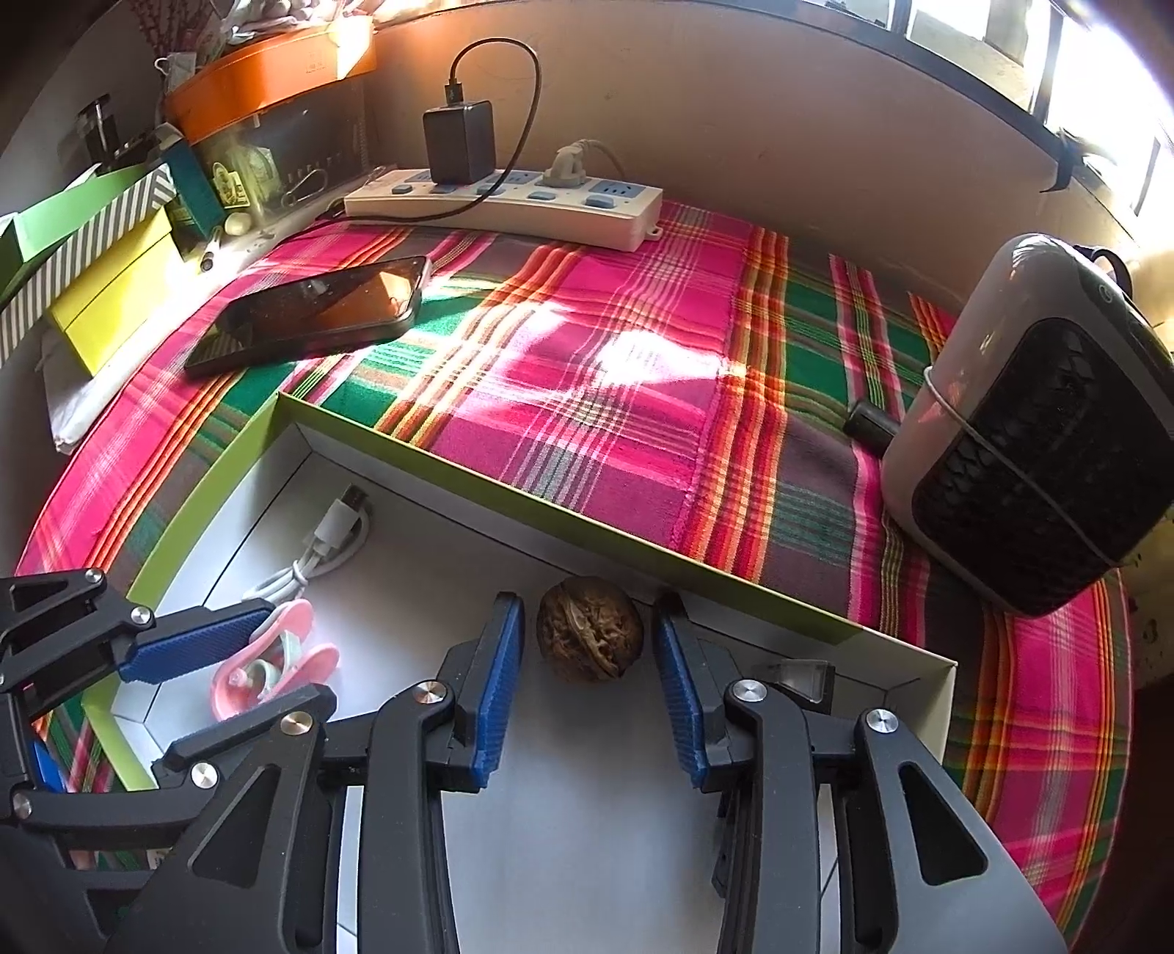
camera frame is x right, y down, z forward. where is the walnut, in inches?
(0.0, 1.3, 4.2)

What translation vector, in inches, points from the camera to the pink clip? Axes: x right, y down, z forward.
(-4.2, 2.3, 3.8)

